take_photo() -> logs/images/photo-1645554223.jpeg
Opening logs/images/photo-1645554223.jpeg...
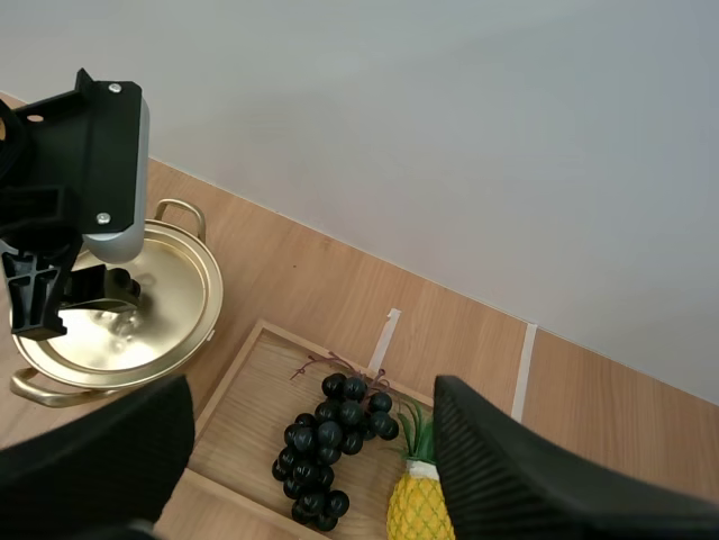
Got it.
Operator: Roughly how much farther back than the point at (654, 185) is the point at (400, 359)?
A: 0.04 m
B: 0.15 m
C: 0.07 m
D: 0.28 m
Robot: B
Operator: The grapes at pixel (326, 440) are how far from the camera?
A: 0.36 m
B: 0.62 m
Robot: A
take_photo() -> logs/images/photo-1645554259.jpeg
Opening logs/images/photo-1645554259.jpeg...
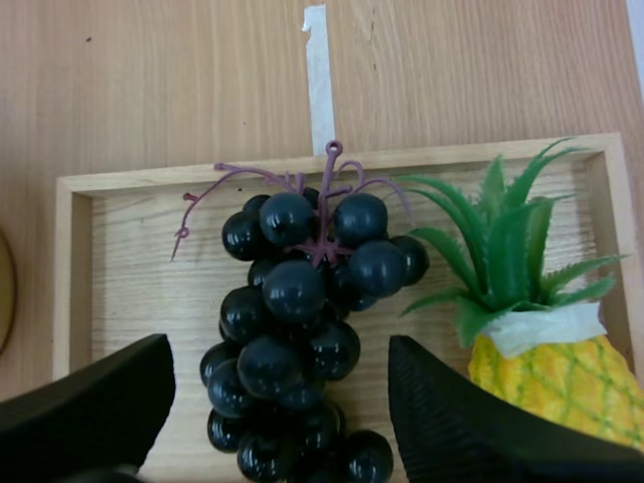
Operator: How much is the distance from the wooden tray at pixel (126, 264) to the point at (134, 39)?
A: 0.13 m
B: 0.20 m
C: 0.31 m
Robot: A
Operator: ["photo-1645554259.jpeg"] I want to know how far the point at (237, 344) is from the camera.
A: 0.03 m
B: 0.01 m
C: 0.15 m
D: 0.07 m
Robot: C
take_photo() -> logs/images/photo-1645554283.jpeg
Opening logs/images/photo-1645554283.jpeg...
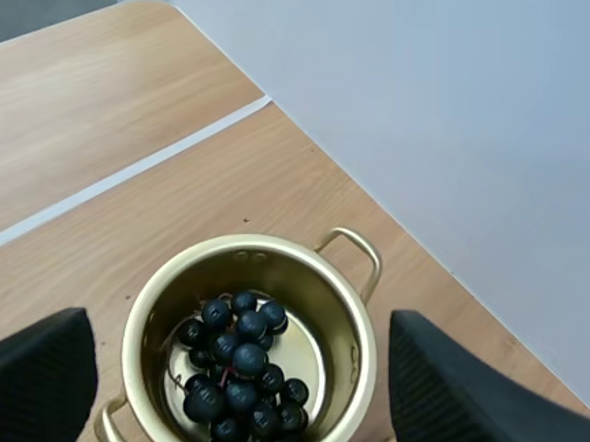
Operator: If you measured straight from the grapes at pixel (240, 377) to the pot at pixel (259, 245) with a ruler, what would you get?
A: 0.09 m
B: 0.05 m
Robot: A
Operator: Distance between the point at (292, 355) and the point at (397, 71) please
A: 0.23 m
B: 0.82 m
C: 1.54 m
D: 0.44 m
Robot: A
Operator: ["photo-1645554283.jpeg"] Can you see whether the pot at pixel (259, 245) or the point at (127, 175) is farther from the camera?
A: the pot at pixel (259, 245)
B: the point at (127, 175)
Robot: B
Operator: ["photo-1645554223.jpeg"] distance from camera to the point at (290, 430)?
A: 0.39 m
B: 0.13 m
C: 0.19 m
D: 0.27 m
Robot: A
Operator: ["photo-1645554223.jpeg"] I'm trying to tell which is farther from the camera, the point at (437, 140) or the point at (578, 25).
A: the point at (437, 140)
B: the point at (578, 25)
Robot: A
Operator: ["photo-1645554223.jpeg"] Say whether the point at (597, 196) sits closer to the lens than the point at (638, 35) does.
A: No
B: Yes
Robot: A
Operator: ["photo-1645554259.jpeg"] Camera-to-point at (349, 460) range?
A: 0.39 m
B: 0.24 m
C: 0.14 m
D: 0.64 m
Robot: C
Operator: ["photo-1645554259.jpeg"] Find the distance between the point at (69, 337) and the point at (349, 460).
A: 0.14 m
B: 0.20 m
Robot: A
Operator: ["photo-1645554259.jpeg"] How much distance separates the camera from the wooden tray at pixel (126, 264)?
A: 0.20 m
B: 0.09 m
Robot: A
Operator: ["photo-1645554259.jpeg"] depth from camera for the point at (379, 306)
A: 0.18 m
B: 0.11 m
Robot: A
